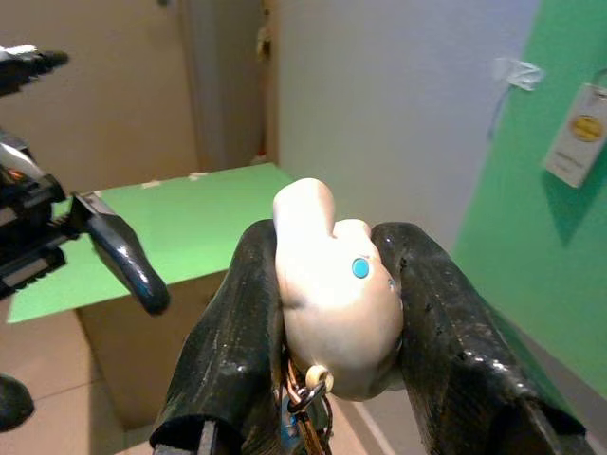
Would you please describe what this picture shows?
Black gripper fingers hold a glossy, pale figurine charm in a room with a green-topped surface, a green panel with a hanging tag, and a tiled floor.
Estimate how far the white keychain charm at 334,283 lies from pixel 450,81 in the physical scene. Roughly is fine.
Roughly 51 cm
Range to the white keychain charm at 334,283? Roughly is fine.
Roughly 7 cm
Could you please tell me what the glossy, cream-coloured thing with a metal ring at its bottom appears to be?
It appears to be a small figurine keychain charm.
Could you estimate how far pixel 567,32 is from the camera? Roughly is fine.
Roughly 34 cm
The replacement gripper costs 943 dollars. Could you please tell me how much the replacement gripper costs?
943 dollars
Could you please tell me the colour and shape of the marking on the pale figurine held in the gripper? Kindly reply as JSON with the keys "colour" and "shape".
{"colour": "blue", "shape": "round"}
